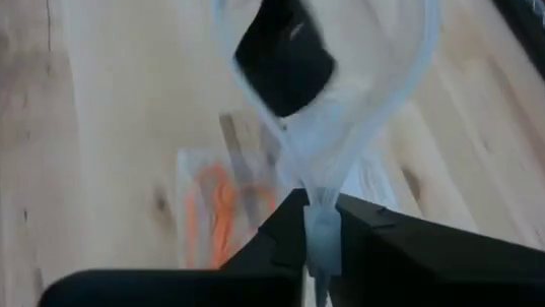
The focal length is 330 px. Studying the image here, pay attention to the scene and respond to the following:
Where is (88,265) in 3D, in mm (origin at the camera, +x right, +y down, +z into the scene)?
(-102, 62, 184)

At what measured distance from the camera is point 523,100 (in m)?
0.331

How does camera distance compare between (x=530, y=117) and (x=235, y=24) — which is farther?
(x=530, y=117)

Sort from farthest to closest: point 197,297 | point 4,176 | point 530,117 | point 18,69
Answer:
point 530,117 → point 18,69 → point 4,176 → point 197,297

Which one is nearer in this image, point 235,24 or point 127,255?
point 127,255

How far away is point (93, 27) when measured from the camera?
0.778ft

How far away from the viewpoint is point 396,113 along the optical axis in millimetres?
282

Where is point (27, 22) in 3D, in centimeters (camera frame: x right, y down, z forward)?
(-17.0, -9.1, 22.6)

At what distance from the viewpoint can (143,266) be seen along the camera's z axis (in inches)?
7.54

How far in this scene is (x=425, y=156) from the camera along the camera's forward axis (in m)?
0.272

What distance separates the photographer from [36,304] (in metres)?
0.173

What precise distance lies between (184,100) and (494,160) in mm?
273

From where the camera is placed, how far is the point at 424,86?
30.1 cm

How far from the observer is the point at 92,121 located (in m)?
0.213

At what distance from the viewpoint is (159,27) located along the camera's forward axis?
9.89 inches

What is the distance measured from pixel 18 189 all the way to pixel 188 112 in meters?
0.108

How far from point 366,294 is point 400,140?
23.0 centimetres

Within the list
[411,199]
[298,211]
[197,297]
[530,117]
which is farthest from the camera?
[530,117]

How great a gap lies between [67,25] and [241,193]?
0.173 metres

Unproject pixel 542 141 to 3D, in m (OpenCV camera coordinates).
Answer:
(0.266, -0.011, 0.315)

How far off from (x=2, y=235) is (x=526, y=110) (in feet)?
1.443

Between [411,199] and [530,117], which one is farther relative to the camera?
[530,117]

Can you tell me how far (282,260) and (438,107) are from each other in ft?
0.943
